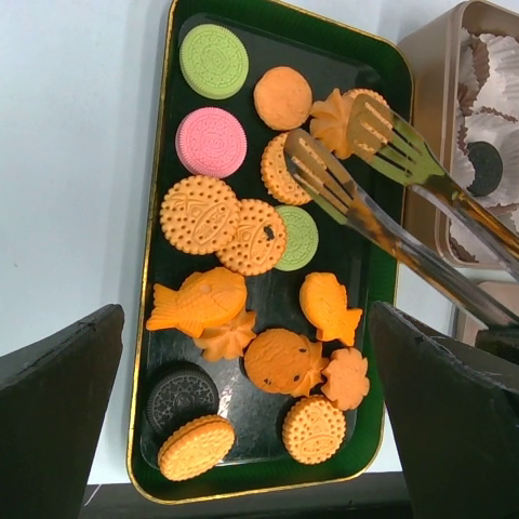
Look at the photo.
[request] Along the approach direction, how far is the cup at pixel (510, 135) past the fingertips? Tell me briefly.
[reply] 9.1in along the approach axis.
[request] Where does the cup at pixel (510, 135) sit laterally compared with the fingertips? Tell me briefly.
[reply] Maybe 9.0in to the right.
